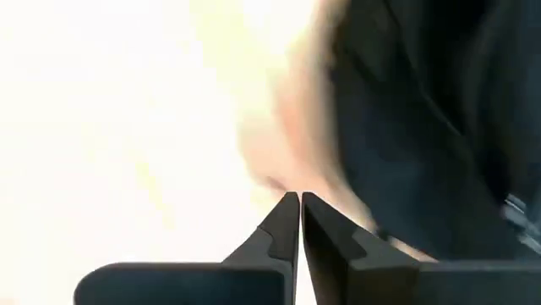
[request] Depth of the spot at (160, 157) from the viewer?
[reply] It's 16.9 centimetres away.
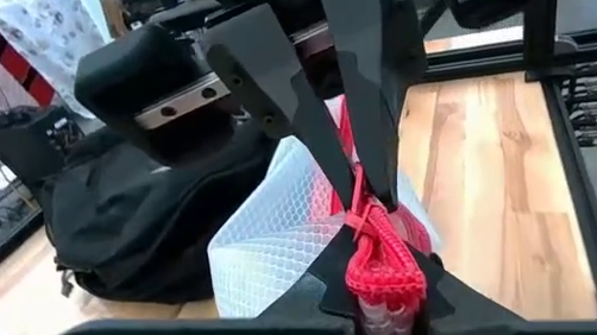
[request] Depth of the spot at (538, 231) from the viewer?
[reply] It's 33.0 centimetres away.
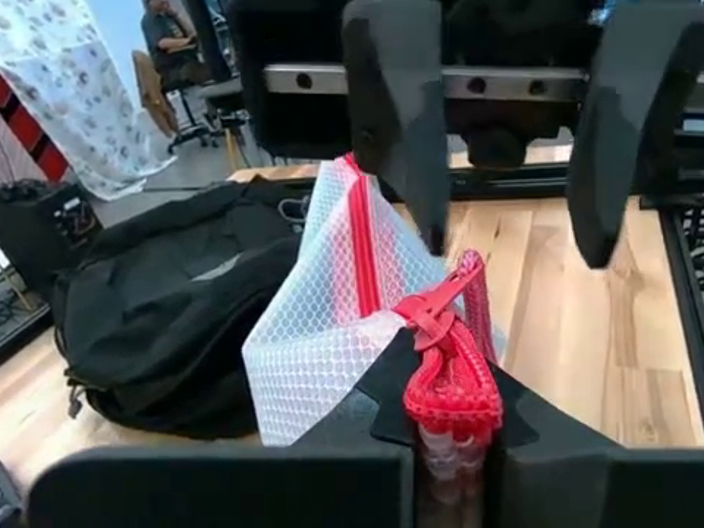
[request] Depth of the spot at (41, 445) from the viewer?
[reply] It's 45.6 centimetres away.
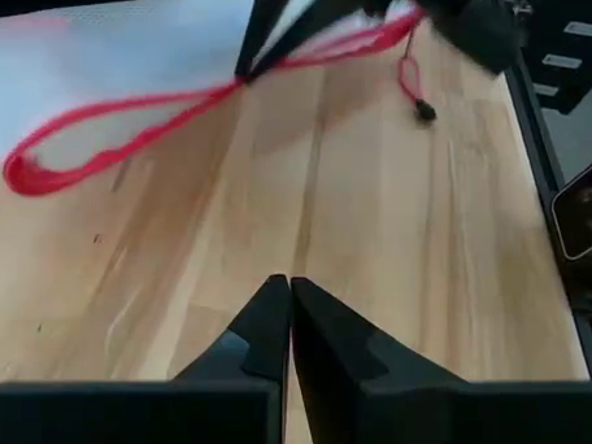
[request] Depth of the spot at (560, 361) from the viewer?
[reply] It's 20.7 centimetres away.
